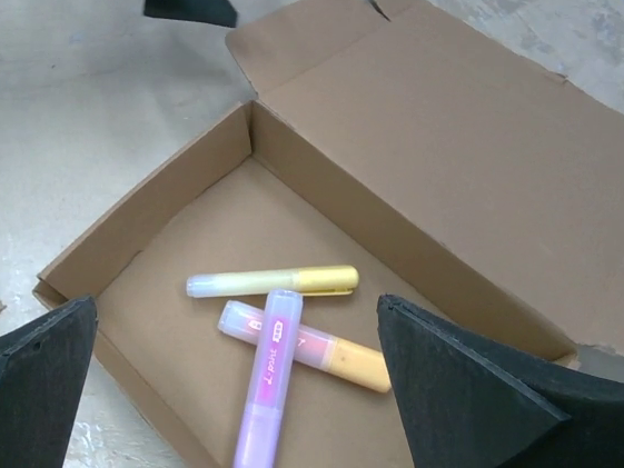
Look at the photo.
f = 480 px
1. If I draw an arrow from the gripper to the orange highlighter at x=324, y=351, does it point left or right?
right
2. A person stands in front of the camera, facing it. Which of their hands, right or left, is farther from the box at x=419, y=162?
right
